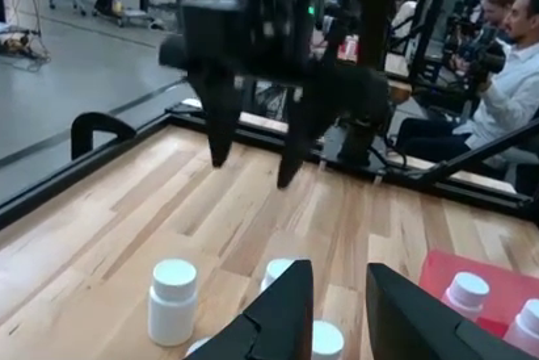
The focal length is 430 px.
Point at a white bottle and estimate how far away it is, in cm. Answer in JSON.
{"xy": [173, 293], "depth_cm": 34.9}
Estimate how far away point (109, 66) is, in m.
3.826
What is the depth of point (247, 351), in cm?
6.3
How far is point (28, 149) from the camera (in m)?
2.266
